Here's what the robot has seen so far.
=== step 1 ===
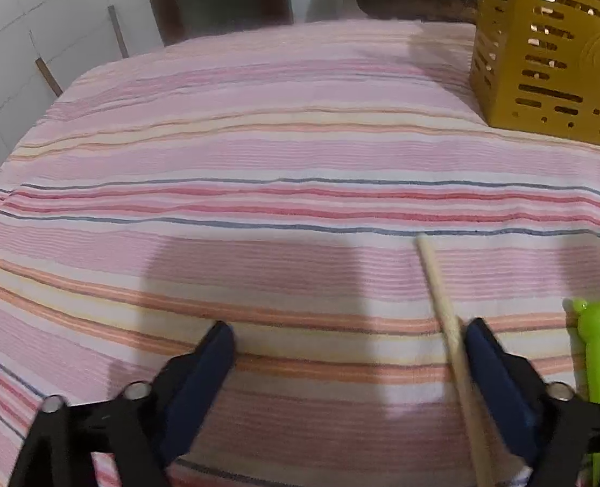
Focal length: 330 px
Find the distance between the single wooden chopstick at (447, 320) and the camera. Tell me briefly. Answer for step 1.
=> Roughly 115 millimeters from the viewpoint.
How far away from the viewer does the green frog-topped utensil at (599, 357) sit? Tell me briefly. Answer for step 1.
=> It's about 81 millimeters away.
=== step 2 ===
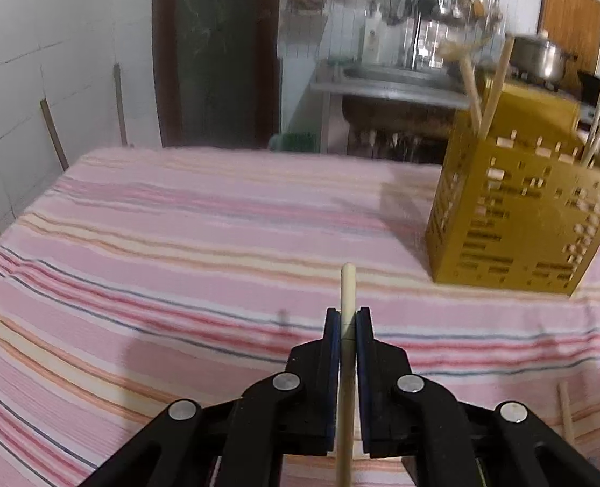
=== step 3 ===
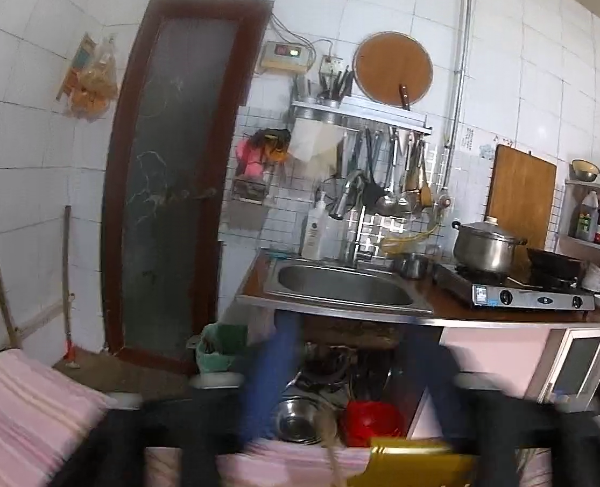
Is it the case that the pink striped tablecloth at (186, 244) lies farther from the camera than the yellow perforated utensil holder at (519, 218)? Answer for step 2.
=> Yes
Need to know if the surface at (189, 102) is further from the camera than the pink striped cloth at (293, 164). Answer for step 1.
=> Yes
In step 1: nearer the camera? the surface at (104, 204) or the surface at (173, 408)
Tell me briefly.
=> The surface at (173, 408), by the look of it.
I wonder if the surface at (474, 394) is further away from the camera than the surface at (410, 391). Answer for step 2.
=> Yes
